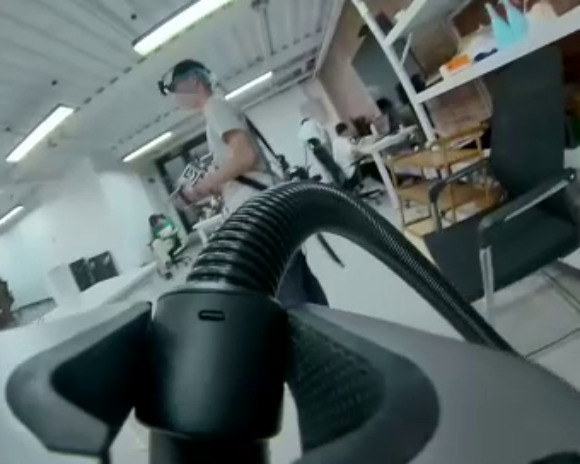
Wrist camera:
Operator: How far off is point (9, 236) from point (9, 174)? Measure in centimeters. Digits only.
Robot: 236.3
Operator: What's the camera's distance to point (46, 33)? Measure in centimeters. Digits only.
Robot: 110.7
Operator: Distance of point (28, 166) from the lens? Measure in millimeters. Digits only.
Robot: 2897
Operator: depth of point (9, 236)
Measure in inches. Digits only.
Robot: 151.0
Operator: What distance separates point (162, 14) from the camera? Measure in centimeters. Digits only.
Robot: 177.9
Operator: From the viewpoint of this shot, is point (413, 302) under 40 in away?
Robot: No.
